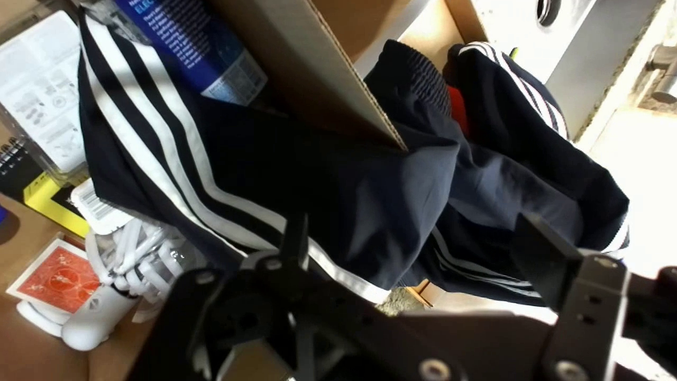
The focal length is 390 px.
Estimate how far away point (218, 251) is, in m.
0.255
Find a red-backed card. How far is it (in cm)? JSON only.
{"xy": [59, 277], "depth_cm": 38.5}
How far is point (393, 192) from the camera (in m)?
0.242
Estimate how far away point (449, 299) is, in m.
0.668
